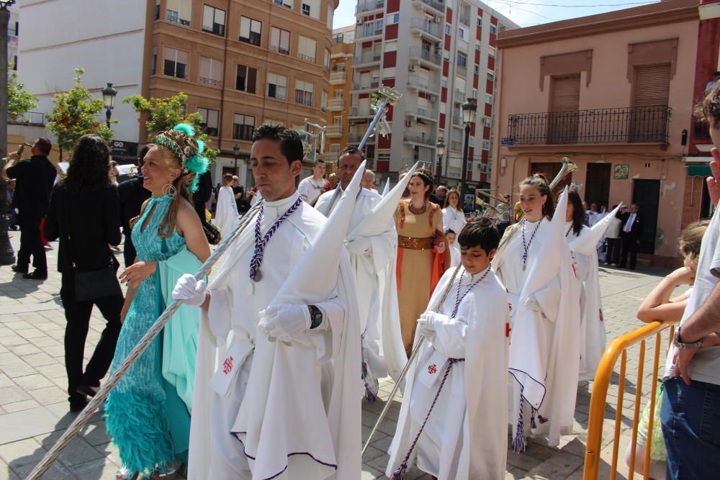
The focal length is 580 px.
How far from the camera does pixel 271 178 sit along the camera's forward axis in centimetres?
273

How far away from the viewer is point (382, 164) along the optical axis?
48.8 meters

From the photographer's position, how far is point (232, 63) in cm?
3519

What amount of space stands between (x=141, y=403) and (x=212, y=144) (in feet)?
109

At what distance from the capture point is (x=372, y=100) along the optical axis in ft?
18.0

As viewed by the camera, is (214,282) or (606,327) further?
(606,327)

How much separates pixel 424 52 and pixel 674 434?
49657mm

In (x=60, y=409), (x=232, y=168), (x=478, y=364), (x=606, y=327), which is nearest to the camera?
(x=478, y=364)

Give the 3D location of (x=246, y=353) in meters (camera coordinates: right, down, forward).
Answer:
(-0.52, 0.52, 2.65)

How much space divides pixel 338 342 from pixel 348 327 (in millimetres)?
98

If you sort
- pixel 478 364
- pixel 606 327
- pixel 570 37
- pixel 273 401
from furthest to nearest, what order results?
pixel 570 37, pixel 606 327, pixel 478 364, pixel 273 401

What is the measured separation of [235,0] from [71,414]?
35.0 m

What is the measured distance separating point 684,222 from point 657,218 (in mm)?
785

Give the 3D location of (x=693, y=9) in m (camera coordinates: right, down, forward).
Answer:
(10.47, -7.25, 18.33)

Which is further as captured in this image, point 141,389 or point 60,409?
point 60,409

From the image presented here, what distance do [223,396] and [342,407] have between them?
1.87ft

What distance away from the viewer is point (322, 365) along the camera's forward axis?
2.60m

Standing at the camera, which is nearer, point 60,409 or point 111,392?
point 111,392

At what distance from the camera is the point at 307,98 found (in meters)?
39.3

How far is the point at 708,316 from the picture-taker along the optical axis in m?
1.94

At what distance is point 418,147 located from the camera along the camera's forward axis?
49.4 meters

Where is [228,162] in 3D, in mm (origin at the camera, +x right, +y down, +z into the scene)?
(-8040, -4714, 35656)

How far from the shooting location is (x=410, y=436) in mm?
3525
